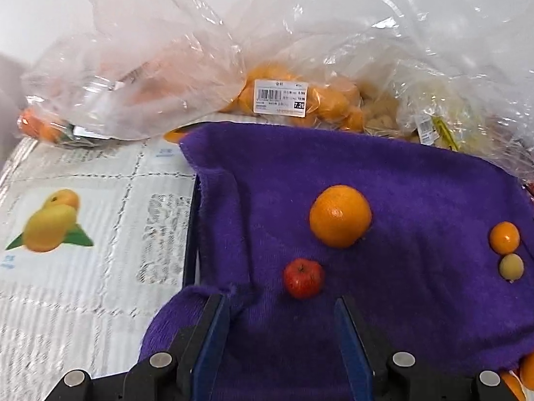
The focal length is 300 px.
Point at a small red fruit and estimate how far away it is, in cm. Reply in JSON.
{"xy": [304, 276], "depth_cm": 17.3}
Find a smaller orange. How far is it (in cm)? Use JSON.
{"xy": [504, 237], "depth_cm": 22.0}
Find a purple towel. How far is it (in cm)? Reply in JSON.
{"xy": [423, 278], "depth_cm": 20.7}
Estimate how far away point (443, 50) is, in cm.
20.8
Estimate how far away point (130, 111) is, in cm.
21.4
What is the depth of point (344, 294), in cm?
19.2
